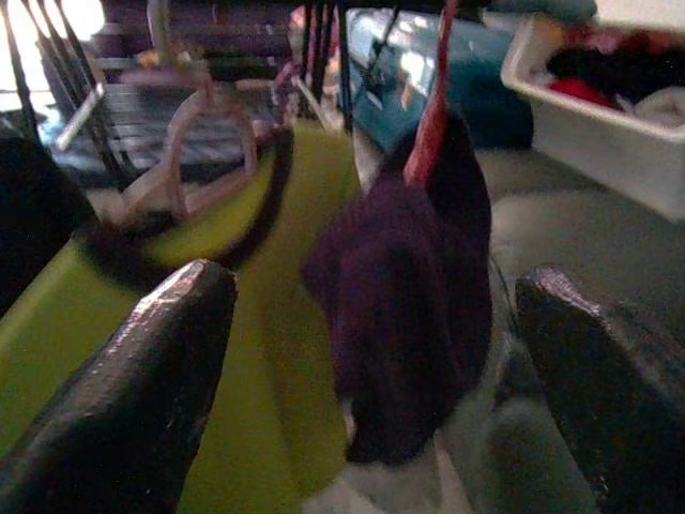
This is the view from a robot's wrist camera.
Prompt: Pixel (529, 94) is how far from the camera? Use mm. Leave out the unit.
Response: 842

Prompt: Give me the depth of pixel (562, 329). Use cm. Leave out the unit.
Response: 8.1

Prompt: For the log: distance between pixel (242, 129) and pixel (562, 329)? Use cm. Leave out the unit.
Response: 25.8

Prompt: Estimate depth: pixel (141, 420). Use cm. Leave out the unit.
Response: 6.0

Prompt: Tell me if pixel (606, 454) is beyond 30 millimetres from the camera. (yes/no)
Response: Yes.

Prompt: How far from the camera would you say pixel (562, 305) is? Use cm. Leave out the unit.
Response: 8.1

